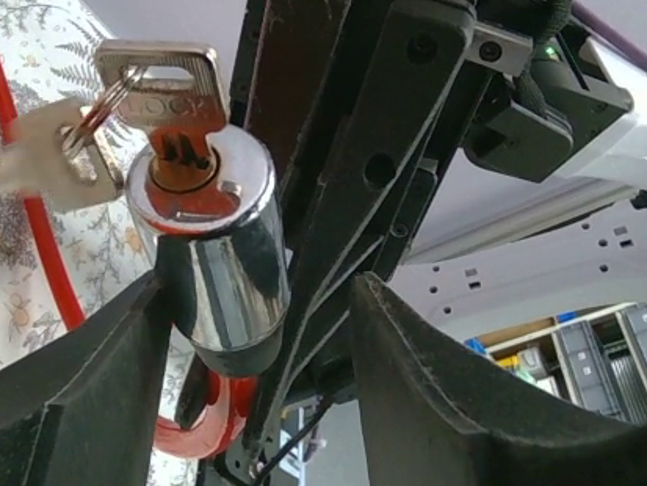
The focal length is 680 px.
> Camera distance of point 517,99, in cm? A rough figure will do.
27 cm from the camera.
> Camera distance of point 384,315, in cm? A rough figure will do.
11 cm from the camera.
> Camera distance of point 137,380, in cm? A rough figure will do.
11 cm from the camera.
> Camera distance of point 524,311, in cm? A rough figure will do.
49 cm from the camera.
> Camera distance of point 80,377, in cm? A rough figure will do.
9 cm from the camera.
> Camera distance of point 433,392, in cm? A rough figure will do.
8 cm from the camera.
